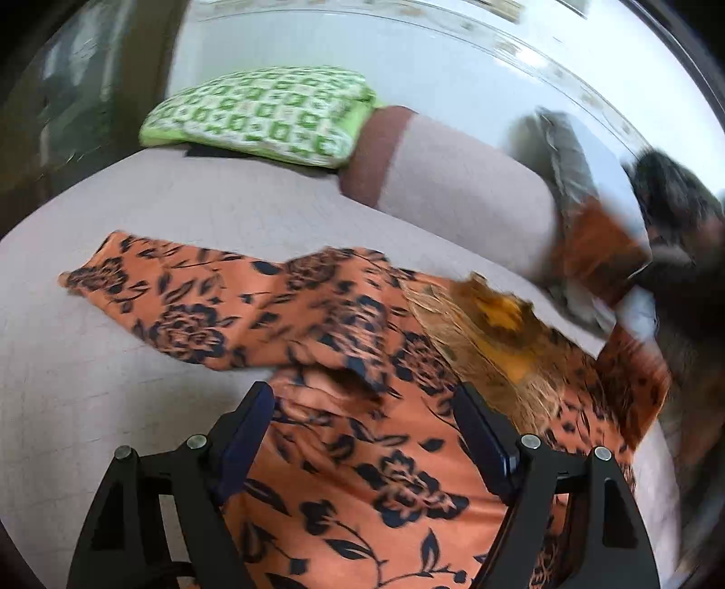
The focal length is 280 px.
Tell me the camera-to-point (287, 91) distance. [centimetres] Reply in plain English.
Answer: Estimated at 43.5 cm.
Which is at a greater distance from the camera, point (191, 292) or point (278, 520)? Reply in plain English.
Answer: That's point (191, 292).
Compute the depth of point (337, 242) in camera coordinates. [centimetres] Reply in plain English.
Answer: It's roughly 36.9 cm from the lens.
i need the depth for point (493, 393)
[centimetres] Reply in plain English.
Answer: Its depth is about 25.7 cm.
